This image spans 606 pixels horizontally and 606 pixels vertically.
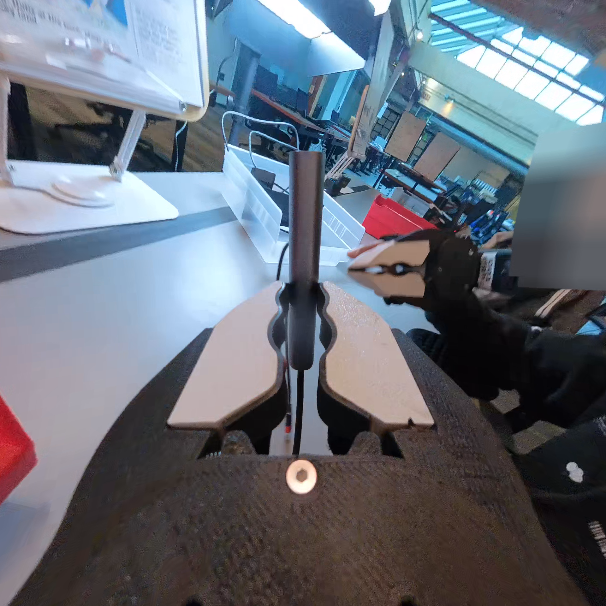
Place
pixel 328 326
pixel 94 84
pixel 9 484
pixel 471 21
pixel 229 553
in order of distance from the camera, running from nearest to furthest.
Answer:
pixel 229 553, pixel 328 326, pixel 9 484, pixel 94 84, pixel 471 21

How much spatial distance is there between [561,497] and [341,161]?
1209 millimetres

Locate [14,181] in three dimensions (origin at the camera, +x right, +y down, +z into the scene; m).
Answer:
(-0.374, -0.158, 0.330)

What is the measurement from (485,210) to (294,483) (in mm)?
4370

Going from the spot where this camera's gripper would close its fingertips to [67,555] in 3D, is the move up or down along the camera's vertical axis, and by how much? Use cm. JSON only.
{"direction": "down", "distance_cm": 5.2}

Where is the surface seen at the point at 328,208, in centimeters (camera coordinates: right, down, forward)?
(6.1, -22.4, 60.2)

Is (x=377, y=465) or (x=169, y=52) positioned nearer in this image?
(x=377, y=465)

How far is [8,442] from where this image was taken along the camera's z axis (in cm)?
13.2

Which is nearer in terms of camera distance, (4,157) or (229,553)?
(229,553)

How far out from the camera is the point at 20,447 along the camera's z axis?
134 mm

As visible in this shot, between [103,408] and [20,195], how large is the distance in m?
0.320

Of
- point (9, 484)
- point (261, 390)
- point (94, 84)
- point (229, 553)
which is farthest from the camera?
point (94, 84)

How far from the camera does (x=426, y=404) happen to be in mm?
68

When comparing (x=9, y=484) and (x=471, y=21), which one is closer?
(x=9, y=484)

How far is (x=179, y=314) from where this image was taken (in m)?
0.302

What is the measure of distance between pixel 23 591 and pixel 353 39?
637 millimetres

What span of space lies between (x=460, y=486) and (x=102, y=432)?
9.48 inches

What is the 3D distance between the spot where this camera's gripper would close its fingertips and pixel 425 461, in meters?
0.102

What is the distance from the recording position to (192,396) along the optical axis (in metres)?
0.069

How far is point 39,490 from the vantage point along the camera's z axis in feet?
0.526

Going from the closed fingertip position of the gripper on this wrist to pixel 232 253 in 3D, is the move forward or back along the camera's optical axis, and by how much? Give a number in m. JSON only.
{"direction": "forward", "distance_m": 0.298}

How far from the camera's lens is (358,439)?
0.195 ft

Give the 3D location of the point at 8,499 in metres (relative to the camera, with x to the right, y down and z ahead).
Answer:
(-0.177, 0.118, 0.153)

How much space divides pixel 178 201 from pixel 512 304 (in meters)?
1.150

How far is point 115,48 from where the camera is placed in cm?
28.8

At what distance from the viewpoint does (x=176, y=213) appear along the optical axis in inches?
17.66

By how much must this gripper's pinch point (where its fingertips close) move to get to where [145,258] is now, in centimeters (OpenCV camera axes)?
(-21.2, -5.0, 19.9)
